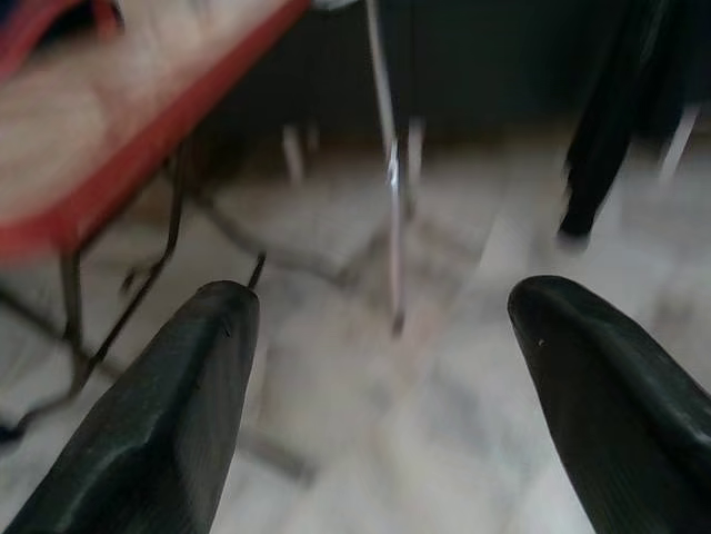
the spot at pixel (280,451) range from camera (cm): 82.3
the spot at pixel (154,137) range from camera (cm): 28.3
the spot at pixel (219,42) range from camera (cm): 37.2
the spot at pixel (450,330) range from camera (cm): 96.2
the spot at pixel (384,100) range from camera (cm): 82.9
